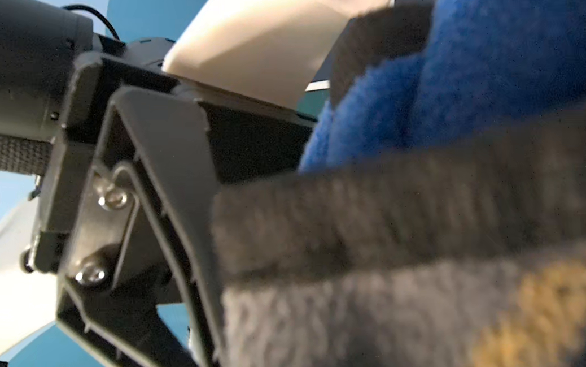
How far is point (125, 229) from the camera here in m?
0.122

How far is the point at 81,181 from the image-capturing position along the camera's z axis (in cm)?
13.4

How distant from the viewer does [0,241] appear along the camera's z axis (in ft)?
0.764

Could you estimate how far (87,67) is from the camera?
123 mm

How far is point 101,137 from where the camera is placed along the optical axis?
0.382ft

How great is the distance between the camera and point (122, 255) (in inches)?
4.79

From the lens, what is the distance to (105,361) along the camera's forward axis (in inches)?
4.53

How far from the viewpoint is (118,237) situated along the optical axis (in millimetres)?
123
